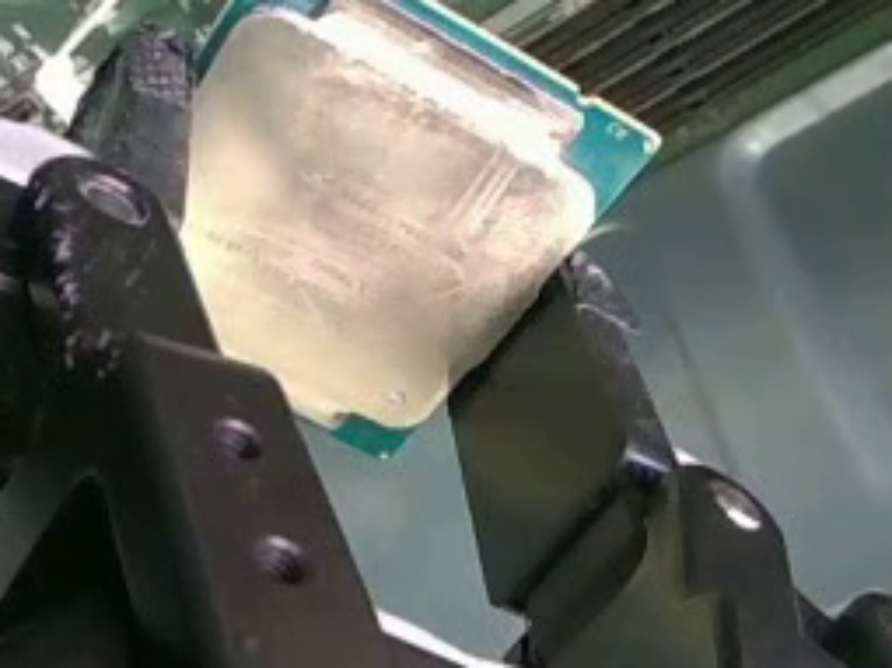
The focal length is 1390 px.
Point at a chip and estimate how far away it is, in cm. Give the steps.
Location: (390, 218)
Edge pixels: (193, 102), (529, 304)
Span in the image = sqrt((529 - 193)**2 + (304 - 102)**2) = 392 px
True span ~ 4.1 cm
Depth = focal length * true span / span in the image = 1390 * 4.1 / 392 = 14.5 cm
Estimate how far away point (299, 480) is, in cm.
8.6
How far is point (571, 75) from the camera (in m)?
0.316
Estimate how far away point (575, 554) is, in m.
0.126
